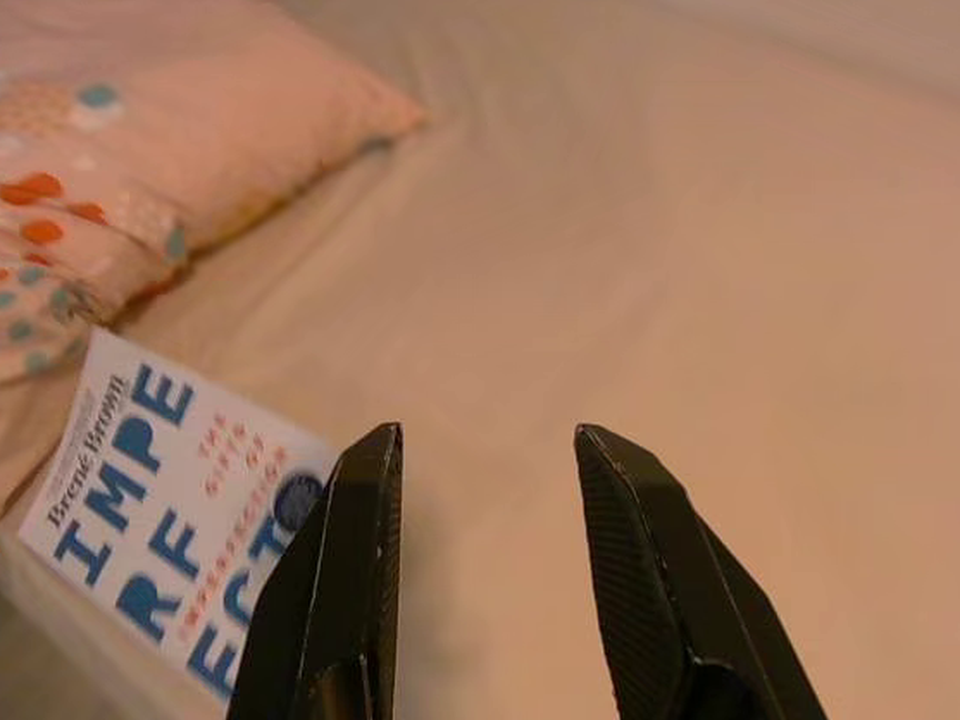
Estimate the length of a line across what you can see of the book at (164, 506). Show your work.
Real size ≈ 14.6 cm
Edges: (114, 618), (219, 387)
Size in pixels = √((219 - 114)² + (618 - 387)²) = 254 px
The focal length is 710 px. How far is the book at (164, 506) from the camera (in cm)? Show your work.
Depth = focal length · real size / size in pixels = 710 · 14.6 / 254 = 40.8 cm
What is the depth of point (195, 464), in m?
0.41
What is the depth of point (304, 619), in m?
0.07
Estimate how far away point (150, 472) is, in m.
0.43
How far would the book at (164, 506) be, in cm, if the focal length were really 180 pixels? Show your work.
Depth = focal length · real size / size in pixels = 180 · 14.6 / 254 = 10.3 cm
